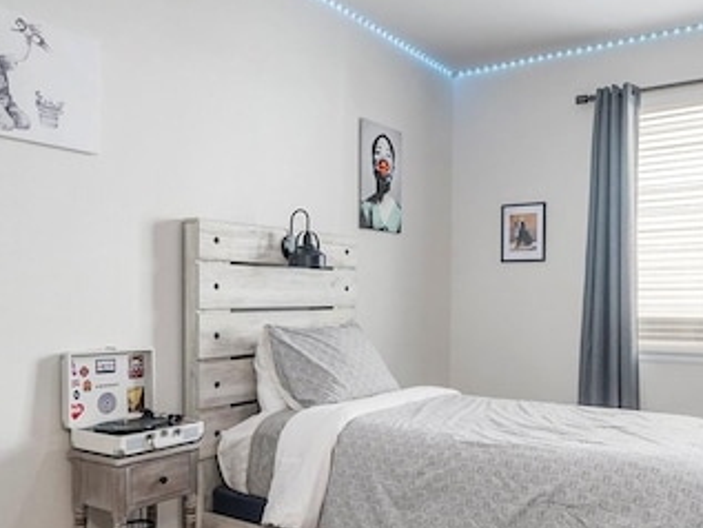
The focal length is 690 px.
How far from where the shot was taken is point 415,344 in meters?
4.29

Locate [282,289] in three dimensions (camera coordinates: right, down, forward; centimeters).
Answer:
(-31, 12, 315)

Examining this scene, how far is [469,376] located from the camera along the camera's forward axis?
180 inches

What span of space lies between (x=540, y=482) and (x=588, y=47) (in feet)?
10.2

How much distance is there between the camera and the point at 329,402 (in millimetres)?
2739

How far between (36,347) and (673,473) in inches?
78.7

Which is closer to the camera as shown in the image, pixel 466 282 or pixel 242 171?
pixel 242 171

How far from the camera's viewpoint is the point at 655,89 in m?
3.95

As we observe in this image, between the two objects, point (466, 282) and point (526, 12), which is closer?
point (526, 12)

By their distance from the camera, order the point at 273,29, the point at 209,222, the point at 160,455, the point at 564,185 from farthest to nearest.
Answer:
the point at 564,185
the point at 273,29
the point at 209,222
the point at 160,455

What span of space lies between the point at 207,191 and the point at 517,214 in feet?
7.33

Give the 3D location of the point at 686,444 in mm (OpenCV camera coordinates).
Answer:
(1027, 555, 2011)

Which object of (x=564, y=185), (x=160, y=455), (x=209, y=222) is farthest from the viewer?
(x=564, y=185)

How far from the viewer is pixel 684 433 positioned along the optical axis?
7.12ft

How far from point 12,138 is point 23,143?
39 millimetres

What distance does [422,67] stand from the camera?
4450 mm

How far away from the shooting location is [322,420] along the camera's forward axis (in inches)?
98.1

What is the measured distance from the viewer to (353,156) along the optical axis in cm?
382

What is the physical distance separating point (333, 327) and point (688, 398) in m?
2.14

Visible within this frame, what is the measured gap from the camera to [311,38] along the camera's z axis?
3544 mm

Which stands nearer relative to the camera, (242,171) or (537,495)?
(537,495)

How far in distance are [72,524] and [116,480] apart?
35cm

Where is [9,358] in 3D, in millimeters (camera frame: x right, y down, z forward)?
(-1083, 306, 2239)
